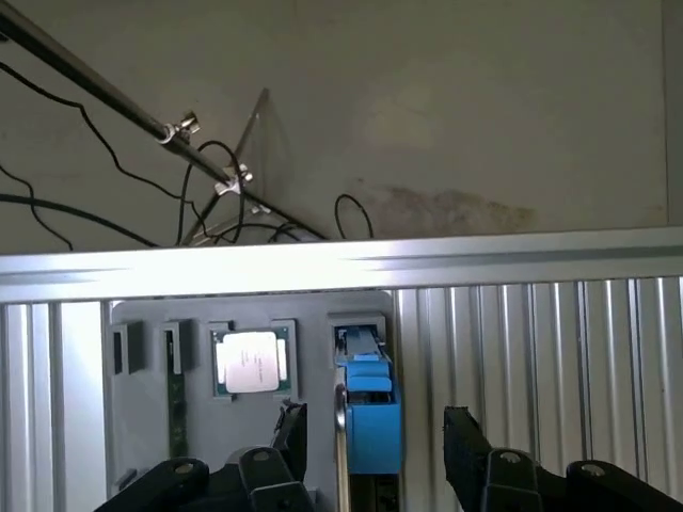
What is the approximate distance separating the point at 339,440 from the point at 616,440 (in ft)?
0.876

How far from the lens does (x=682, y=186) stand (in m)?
1.129

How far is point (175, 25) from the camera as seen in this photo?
119.0 centimetres

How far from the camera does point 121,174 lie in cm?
117.1

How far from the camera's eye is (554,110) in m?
1.185

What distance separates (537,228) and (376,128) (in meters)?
0.532

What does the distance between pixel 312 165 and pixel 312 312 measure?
3.001 feet

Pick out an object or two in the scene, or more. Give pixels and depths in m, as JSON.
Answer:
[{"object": "metal rod", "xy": [139, 112], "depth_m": 0.423}]

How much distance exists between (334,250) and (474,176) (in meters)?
0.967

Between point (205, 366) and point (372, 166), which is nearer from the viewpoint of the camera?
point (205, 366)

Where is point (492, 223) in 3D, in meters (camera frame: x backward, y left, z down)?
(-1.171, -0.424, -0.105)

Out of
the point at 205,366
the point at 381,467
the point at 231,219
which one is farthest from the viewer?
the point at 231,219

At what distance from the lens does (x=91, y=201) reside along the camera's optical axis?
45.94 inches

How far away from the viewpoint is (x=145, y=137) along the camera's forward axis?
1176 millimetres

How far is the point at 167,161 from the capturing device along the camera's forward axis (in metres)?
1.172

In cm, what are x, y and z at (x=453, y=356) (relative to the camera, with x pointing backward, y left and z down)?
(-31.6, -8.5, 7.2)

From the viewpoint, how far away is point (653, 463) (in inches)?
12.36

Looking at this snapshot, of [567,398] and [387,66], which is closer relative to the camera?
[567,398]
